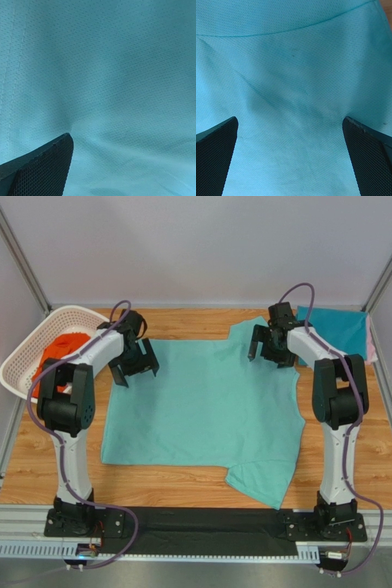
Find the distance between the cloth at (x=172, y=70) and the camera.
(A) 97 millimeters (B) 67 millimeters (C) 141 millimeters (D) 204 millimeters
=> (C)
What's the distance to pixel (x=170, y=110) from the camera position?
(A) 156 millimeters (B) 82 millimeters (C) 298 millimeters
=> (A)
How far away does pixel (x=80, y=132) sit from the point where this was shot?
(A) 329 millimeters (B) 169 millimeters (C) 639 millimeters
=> (B)
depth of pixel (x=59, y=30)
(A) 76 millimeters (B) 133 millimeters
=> (B)
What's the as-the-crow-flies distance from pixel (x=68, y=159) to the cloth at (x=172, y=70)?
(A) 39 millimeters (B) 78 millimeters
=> (B)
